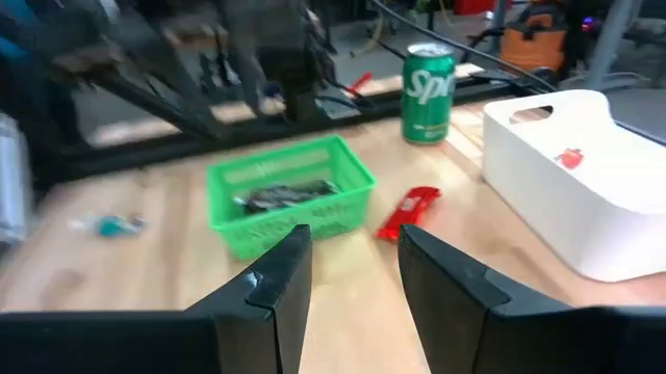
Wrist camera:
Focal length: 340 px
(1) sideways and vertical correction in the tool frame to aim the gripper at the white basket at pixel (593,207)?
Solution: 180 millimeters to the right and 46 millimeters down
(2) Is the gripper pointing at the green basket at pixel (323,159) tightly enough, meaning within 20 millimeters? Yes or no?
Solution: no
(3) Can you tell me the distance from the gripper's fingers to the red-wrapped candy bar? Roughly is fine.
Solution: 253 millimeters
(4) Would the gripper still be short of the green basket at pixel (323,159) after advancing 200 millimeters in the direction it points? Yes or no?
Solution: yes
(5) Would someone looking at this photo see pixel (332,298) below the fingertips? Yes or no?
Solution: yes
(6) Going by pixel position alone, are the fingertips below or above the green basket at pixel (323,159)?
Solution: below
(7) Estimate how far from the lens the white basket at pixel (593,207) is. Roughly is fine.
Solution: 243 millimeters
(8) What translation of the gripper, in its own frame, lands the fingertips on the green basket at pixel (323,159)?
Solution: 20 millimeters to the left, 58 millimeters down and 289 millimeters forward
